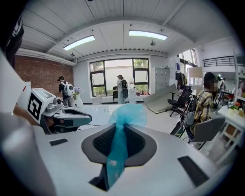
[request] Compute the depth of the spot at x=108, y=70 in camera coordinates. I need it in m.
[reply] roughly 3.28 m
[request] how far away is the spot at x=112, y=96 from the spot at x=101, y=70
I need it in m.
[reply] roughly 1.68 m
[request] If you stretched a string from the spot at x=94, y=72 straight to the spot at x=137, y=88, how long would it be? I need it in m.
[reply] roughly 2.83 m
